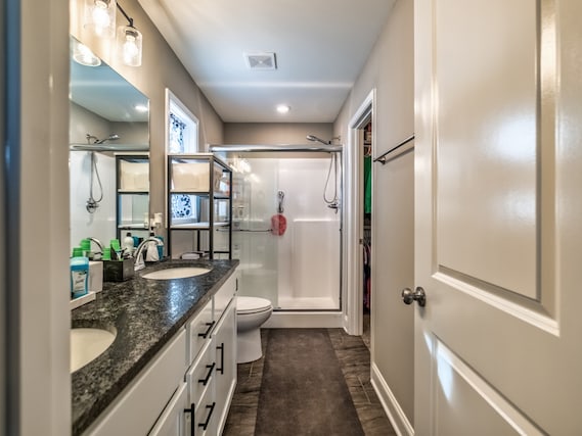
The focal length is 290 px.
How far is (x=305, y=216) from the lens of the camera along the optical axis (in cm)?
376

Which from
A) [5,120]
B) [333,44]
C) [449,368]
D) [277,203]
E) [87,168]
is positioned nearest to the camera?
[5,120]

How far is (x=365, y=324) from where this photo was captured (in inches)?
126

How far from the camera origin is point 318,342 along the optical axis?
2707 mm

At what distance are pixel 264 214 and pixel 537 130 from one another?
3032mm

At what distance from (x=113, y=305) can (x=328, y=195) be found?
118 inches

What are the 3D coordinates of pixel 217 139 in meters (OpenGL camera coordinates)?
(-0.86, 0.92, -3.39)

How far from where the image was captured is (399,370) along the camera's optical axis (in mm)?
1611

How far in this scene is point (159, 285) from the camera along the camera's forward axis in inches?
49.7

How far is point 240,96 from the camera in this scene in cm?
287

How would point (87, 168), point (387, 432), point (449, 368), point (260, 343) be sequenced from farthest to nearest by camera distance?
point (260, 343) → point (387, 432) → point (87, 168) → point (449, 368)

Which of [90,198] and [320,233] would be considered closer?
[90,198]

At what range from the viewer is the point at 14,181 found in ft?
0.91

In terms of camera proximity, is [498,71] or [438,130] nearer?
[498,71]

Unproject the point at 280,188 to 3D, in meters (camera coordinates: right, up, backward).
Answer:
(-0.13, 0.38, -3.74)

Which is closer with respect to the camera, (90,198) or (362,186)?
(90,198)

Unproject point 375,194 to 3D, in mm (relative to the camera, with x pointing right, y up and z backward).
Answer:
(603, 167, -2064)

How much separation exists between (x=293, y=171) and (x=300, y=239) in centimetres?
90

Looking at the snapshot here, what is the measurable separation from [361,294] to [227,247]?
151cm

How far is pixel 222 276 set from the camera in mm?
1458

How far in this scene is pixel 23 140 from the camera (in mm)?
284

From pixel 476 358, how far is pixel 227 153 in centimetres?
303

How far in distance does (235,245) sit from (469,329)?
2.83m
